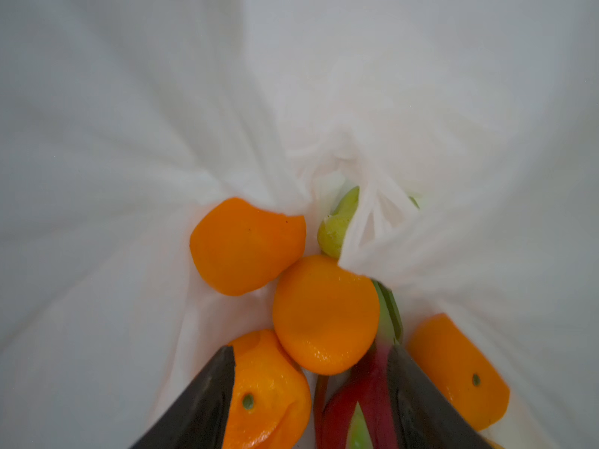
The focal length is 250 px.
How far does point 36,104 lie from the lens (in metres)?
0.205

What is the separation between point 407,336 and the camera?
193mm

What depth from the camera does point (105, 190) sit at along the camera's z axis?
20.2 centimetres

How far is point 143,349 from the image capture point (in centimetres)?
18.5

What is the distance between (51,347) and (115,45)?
23.1cm

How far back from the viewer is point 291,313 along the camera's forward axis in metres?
0.159

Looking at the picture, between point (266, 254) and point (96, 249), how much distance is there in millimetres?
132

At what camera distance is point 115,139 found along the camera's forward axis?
21.1 centimetres

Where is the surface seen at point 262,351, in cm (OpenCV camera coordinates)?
(-2.2, 7.2, 15.7)

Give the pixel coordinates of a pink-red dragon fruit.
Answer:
[367,392]

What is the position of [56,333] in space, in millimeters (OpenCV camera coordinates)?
(-162, 68, 178)

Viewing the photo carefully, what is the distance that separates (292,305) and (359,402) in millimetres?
63

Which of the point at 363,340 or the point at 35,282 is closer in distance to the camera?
the point at 363,340

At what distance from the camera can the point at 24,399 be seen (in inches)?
6.66

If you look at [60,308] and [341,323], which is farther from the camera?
[60,308]

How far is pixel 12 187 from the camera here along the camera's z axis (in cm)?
19.0

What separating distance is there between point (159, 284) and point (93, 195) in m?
0.082

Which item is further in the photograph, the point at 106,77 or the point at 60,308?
the point at 106,77
